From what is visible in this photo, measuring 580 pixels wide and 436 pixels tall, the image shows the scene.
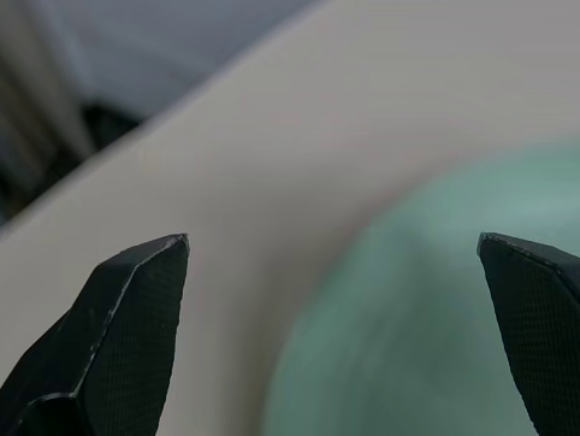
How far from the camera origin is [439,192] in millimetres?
174

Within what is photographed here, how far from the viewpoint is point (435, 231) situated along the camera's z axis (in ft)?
0.55

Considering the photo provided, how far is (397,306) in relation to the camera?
156mm

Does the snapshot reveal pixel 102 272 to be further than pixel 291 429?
No

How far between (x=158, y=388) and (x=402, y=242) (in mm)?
106

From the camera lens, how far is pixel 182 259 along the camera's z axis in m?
0.10

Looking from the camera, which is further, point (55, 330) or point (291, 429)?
point (291, 429)

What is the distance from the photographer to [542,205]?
17.0 cm

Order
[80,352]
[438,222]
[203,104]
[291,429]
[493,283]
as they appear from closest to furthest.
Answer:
[80,352] → [493,283] → [291,429] → [438,222] → [203,104]

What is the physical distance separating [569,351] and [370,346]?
0.270 feet

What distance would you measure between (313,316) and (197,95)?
15.9 cm

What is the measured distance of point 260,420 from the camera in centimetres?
14.0

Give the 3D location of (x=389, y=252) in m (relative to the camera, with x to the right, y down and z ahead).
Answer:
(0.034, 0.012, 0.164)

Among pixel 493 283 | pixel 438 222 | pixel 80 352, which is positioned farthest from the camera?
pixel 438 222

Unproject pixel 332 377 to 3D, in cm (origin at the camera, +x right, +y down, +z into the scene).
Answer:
(1.3, 4.7, 14.2)

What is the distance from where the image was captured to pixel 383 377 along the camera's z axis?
0.471 ft

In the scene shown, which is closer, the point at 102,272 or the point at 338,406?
the point at 102,272

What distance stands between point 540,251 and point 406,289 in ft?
0.25

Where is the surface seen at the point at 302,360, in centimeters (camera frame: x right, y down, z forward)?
(0.4, 4.2, 14.1)

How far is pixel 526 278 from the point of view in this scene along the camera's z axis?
0.09 meters

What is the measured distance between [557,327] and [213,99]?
21.6 cm

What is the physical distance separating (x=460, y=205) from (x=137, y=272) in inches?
5.11

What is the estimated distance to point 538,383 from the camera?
0.262 ft
